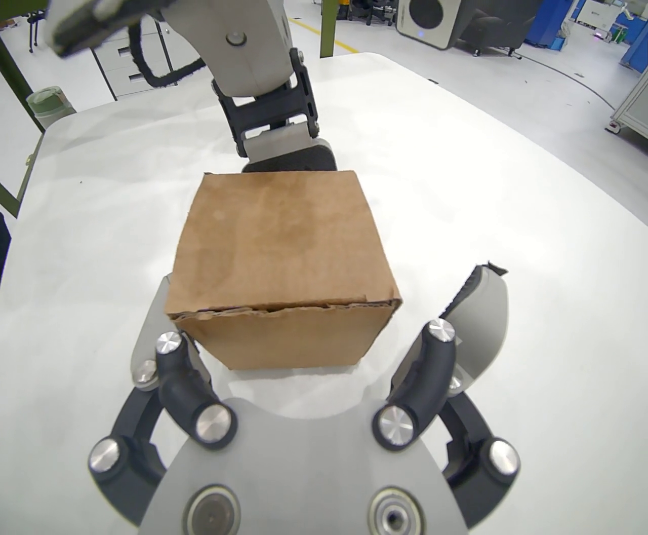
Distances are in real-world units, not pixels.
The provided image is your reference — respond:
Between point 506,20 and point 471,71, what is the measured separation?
37.09 inches

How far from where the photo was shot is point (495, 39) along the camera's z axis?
2.548 m

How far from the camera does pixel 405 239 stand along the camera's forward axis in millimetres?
206

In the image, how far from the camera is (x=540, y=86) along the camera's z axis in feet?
7.153

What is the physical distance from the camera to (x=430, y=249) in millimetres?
199

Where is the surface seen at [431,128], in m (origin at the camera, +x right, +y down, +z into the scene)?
(0.160, -0.171, 0.303)

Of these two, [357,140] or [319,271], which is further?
[357,140]

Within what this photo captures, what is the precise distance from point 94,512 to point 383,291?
0.188 m

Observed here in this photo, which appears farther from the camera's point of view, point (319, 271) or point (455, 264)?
point (455, 264)

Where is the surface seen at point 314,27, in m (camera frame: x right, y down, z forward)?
(0.091, -3.291, 3.225)

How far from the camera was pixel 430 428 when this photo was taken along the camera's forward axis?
0.132m

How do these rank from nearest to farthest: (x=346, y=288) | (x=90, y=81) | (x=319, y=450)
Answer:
(x=319, y=450) < (x=346, y=288) < (x=90, y=81)

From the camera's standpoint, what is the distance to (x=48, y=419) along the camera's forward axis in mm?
137

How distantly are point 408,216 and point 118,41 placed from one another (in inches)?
74.49

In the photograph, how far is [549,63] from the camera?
2.643 m

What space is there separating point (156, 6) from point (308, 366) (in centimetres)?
17.7

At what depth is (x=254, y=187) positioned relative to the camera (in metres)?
0.115

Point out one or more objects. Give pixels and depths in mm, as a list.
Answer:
- carton [282, 244]: 95 mm
